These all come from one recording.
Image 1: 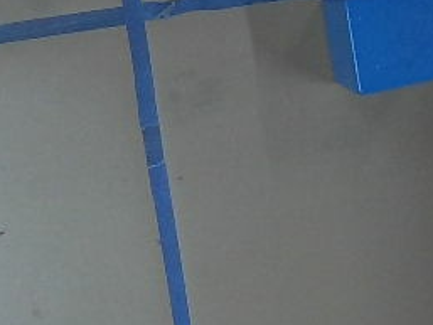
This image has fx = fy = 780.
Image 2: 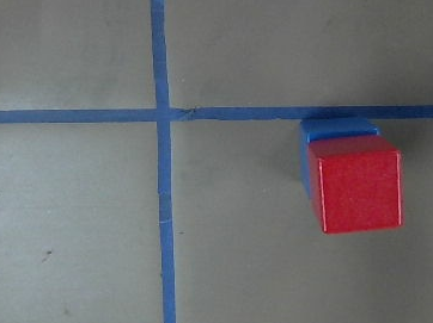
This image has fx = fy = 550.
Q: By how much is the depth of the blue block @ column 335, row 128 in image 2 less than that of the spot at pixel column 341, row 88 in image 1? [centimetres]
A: 6.1 cm
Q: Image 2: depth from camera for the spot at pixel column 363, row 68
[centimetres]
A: about 40.3 cm
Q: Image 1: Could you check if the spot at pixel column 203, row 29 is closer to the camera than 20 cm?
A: no
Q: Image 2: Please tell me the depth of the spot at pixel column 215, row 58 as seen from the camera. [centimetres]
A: about 40.6 cm
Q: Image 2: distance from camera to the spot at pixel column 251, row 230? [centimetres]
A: about 43.4 cm
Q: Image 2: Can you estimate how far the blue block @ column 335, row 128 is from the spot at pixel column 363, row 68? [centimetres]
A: about 6.0 cm
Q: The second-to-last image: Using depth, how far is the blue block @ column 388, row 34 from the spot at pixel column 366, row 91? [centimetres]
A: about 3.0 cm
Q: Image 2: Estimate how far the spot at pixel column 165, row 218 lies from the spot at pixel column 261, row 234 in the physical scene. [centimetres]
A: about 7.6 cm
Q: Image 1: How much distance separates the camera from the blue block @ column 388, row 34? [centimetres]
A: about 38.4 cm
